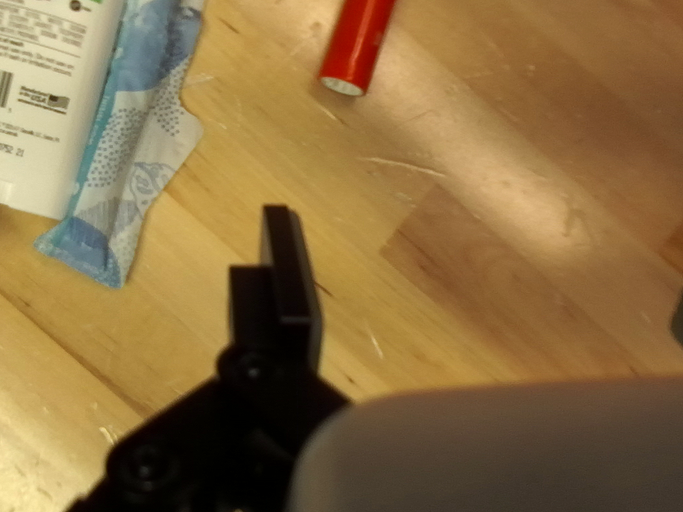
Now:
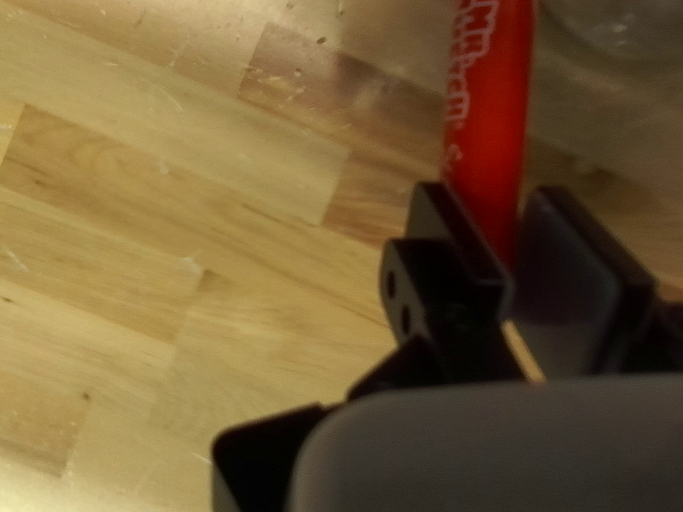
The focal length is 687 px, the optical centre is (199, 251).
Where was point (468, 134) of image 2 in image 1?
moved
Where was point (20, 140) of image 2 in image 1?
[419, 218]
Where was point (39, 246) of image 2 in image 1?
[398, 333]
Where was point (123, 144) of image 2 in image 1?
[523, 257]
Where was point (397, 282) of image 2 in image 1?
on the gripper
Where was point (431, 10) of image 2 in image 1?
out of view
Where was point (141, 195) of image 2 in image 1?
[522, 316]
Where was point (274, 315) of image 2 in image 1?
hidden
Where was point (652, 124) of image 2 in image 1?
out of view
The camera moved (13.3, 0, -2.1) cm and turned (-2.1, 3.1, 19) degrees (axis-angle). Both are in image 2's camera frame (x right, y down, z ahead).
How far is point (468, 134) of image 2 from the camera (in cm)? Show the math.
Match in image 1: it moved, so can't triangulate
Depth by eye ≈ 14.6 cm
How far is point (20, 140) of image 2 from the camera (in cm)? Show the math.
Match in image 1: (419, 218)
Lens distortion: small
With the camera's turn undone = (419, 218) rotated by (2.1, -3.1, -19) degrees = (354, 131)
Shift in x = 354 − 20 = 334 px
Pixels from centre = 354 − 199 = 155 px
Depth = (focal length × move right − pixels from centre × move ahead) / shift = (687 × 13.3 − 155 × (-2.1)) / 334 = (9137.1 − (-325.5)) / 334 = 9462.6 / 334 = 28.3 cm
